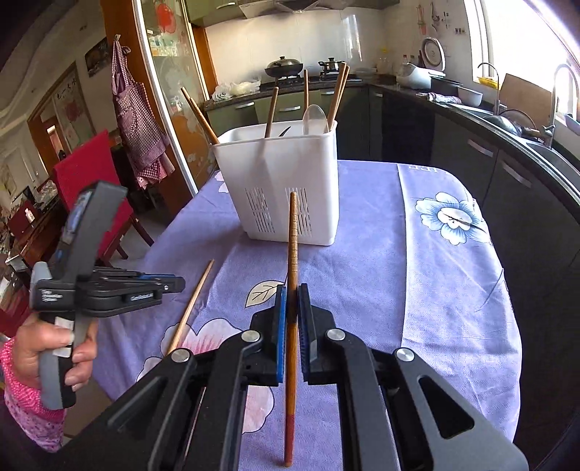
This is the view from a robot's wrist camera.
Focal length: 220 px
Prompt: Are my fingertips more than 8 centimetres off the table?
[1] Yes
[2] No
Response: 1

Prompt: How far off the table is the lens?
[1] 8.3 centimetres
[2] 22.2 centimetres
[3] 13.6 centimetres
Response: 2

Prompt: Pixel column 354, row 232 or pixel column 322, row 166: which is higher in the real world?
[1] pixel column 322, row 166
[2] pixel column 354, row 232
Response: 1

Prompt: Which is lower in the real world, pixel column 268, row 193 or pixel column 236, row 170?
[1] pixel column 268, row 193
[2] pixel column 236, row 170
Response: 1

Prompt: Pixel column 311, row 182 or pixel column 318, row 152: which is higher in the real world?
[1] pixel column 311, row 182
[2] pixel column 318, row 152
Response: 2

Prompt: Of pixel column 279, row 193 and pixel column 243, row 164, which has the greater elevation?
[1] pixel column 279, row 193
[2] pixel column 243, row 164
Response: 2

